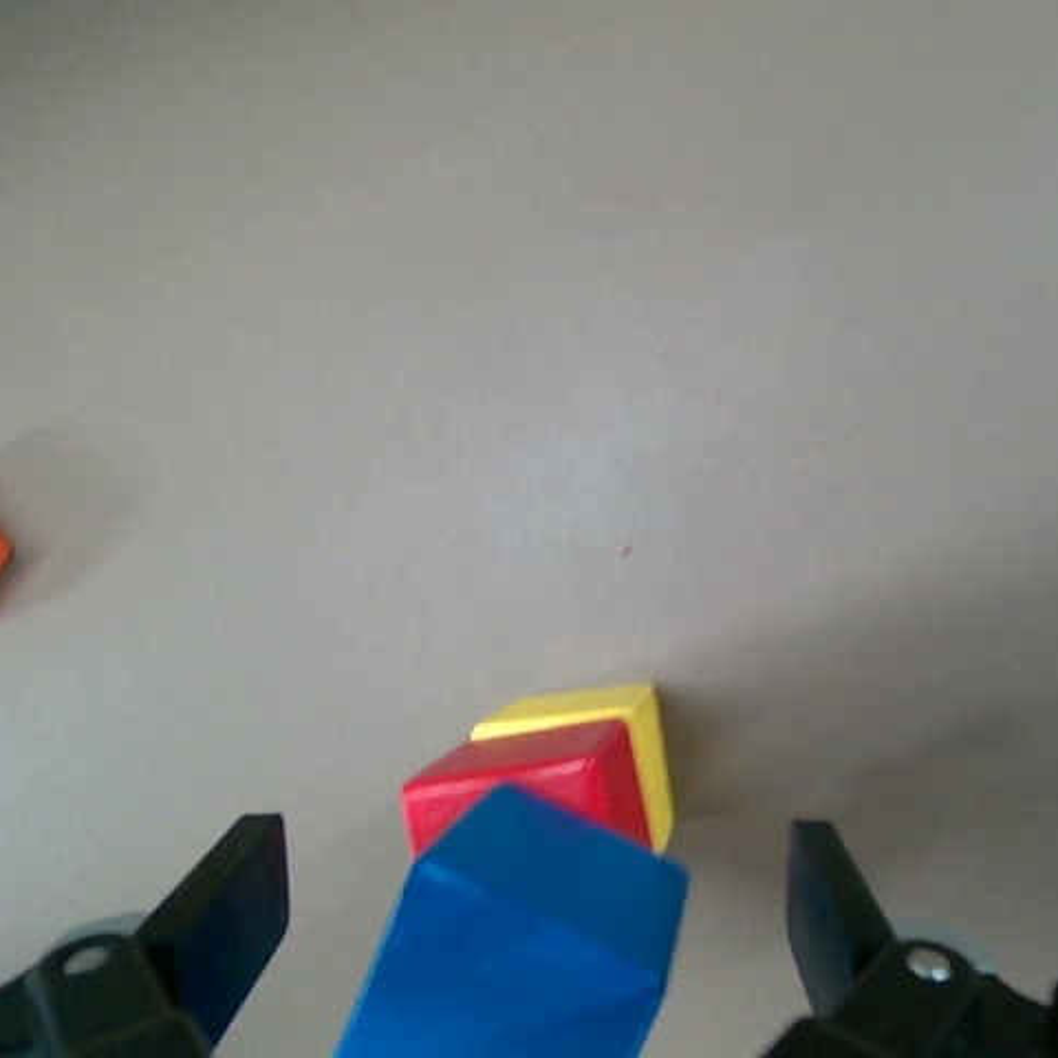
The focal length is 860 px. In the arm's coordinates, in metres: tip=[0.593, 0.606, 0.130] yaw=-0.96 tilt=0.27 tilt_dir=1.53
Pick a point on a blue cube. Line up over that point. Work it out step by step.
Blue cube: at (519, 948)
Spot straight below the gripper: (546, 842)
Gap right in the picture ≈ 0.002 m
Gap up in the picture ≈ -0.010 m
Picture right, in the arm's axes = (cos(yaw), sin(yaw)) = (cos(-0.96), sin(-0.96)) = (0.574, -0.819)
Picture up, in the arm's axes = (-sin(yaw), cos(yaw)) = (0.819, 0.574)
Move = gap right × picture right + gap up × picture up = 0.002 × (0.574, -0.819) + (-0.010) × (0.819, 0.574) = (-0.007, -0.007) m
Target = tip + move = (0.593, 0.606) + (-0.007, -0.007) = (0.586, 0.599) m
Distance to move = √((-0.007)² + (-0.007)²) = 0.010 m
Lined up already (within 0.02 m)? 0.010 < 0.02, so yes
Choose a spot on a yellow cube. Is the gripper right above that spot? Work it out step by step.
Yellow cube: at (638, 726)
Spot straight below the gripper: (546, 842)
Gap right in the picture ≈ 0.002 m
Gap up in the picture ≈ 0.007 m
Picture right, in the arm's axes = (cos(yaw), sin(yaw)) = (cos(-0.96), sin(-0.96)) = (0.574, -0.819)
Picture up, in the arm's axes = (-sin(yaw), cos(yaw)) = (0.819, 0.574)
Move = gap right × picture right + gap up × picture up = 0.002 × (0.574, -0.819) + 0.007 × (0.819, 0.574) = (0.007, 0.002) m
Target = tip + move = (0.593, 0.606) + (0.007, 0.002) = (0.600, 0.608) m
Distance to move = √(0.007² + 0.002²) = 0.007 m
Lined up (within 0.02 m)? 0.007 < 0.02, so yes
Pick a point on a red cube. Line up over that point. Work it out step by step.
Red cube: at (569, 768)
Spot straight below the gripper: (546, 842)
Gap right in the picture ≈ -0.004 m
Gap up in the picture ≈ 0.006 m
Picture right, in the arm's axes = (cos(yaw), sin(yaw)) = (cos(-0.96), sin(-0.96)) = (0.574, -0.819)
Picture up, in the arm's axes = (-sin(yaw), cos(yaw)) = (0.819, 0.574)
Move = gap right × picture right + gap up × picture up = -0.004 × (0.574, -0.819) + 0.006 × (0.819, 0.574) = (0.003, 0.007) m
Target = tip + move = (0.593, 0.606) + (0.003, 0.007) = (0.596, 0.613) m
Distance to move = √(0.003² + 0.007²) = 0.008 m
Lined up already (within 0.02 m)? 0.008 < 0.02, so yes
